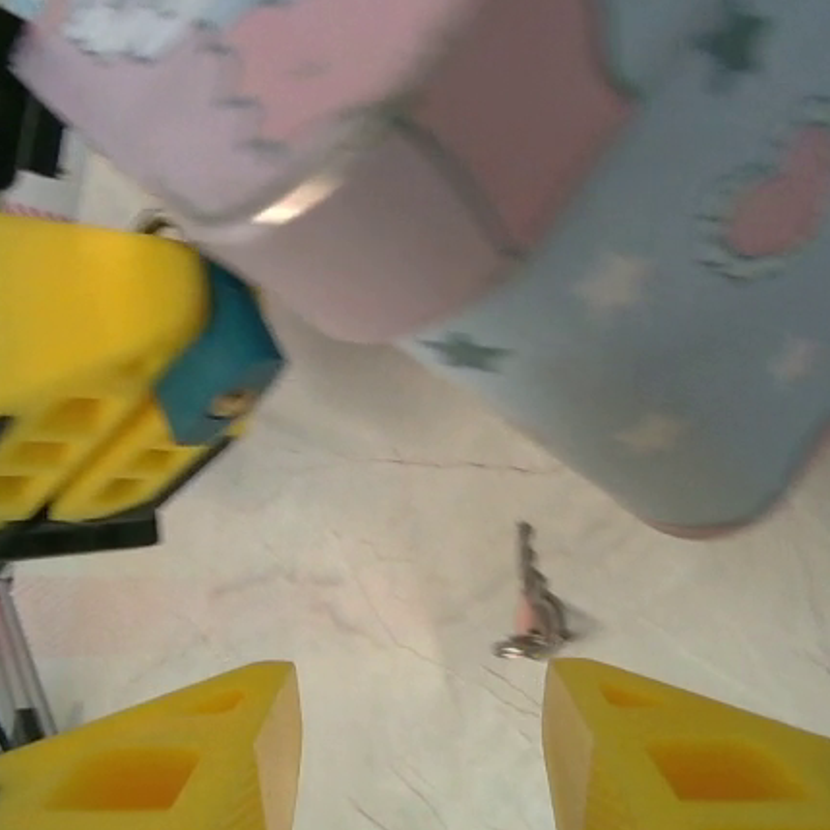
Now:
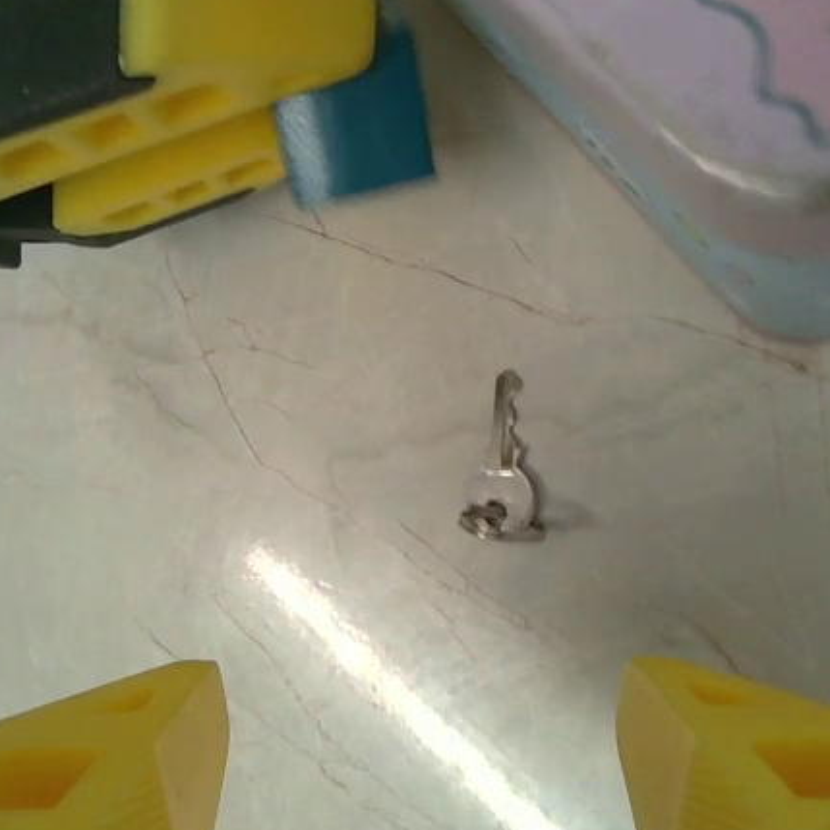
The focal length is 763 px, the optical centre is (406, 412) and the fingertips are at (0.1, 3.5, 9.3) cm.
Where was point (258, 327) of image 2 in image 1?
[379, 542]
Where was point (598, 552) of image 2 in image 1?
[612, 649]
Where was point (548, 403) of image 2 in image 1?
[552, 540]
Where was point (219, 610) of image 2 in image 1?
[394, 775]
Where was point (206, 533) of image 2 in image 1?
[375, 711]
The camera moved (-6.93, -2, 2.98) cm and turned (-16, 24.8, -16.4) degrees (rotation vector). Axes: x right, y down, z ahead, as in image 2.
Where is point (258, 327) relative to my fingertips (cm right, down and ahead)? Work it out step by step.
In image 1: (379, 542)
Lens distortion: small
Without the rotation = (379, 542) rotated by (16, -24.8, 16.4) degrees = (15, 263)
Shift in x = 15 - 258 = -243 px
Pixels from centre = 15 - 406 = -391 px
Depth = (focal length * move right - pixels from centre * move ahead) / shift = (763 * (-6.93) - (-391) * 2.98) / (-243) = (-5287.59 - (-1165.18)) / (-243) = -4122.41 / (-243) = 17.0 cm
Right of the camera = (x - centre x) * depth / focal length = (258 - 406) * 17.0 / 763 = -3.3 cm
Down from the camera = (y - centre y) * depth / focal length = (327 - 412) * 17.0 / 763 = -1.9 cm
From the fingertips = (right, down, depth) - fingertips = (-3.3, -1.9, 17.0) - (0.1, 3.5, 9.3) = (-3.4, -5.4, 7.7) cm
Between the fingers? no
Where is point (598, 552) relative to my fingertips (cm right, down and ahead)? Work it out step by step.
In image 1: (612, 649)
Lens distortion: small
Without the rotation = (612, 649) rotated by (16, -24.8, 16.4) degrees = (235, 426)
Shift in x = 235 - 598 = -363 px
Pixels from centre = 235 - 406 = -171 px
Depth = (focal length * move right - pixels from centre * move ahead) / shift = (763 * (-6.93) - (-171) * 2.98) / (-363) = (-5287.59 - (-509.58)) / (-363) = -4778.01 / (-363) = 13.2 cm
Right of the camera = (x - centre x) * depth / focal length = (598 - 406) * 13.2 / 763 = 3.3 cm
Down from the camera = (y - centre y) * depth / focal length = (552 - 412) * 13.2 / 763 = 2.4 cm
From the fingertips = (right, down, depth) - fingertips = (3.3, 2.4, 13.2) - (0.1, 3.5, 9.3) = (3.2, -1.1, 3.9) cm
Between the fingers? no
